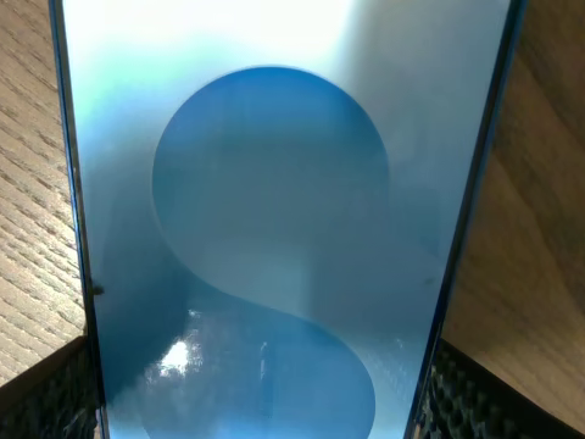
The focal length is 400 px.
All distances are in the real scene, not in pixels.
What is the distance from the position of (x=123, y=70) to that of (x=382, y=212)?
57 millimetres

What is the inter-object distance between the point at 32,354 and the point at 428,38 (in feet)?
0.371

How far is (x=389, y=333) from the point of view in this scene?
0.090 m

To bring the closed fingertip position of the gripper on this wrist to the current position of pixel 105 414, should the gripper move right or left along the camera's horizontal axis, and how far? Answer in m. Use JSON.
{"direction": "left", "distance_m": 0.038}

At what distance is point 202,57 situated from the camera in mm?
71

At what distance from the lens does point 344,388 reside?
9.3 centimetres

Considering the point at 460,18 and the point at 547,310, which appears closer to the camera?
the point at 460,18

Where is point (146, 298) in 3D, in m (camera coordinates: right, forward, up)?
(-0.032, 0.085, -0.017)

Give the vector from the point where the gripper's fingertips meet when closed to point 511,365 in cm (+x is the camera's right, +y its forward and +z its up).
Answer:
(6.2, 0.7, -0.2)

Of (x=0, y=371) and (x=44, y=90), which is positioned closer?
(x=44, y=90)

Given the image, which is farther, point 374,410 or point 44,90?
point 374,410

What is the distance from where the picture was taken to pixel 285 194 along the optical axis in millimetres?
79

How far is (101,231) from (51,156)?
1.8cm

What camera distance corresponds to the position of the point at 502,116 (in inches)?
3.16

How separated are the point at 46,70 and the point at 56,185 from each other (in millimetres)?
23

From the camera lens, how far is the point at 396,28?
2.79 inches

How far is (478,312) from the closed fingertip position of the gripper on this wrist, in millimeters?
53

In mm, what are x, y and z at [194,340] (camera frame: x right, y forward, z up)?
(-22, 88, -28)

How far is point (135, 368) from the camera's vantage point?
90 mm

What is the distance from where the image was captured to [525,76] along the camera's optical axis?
0.078 metres

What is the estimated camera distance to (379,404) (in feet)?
0.309

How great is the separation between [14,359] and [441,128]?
11.3cm

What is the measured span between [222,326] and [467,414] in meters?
0.051

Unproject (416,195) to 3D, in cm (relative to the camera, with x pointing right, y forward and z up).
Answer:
(2.5, 8.2, 0.5)
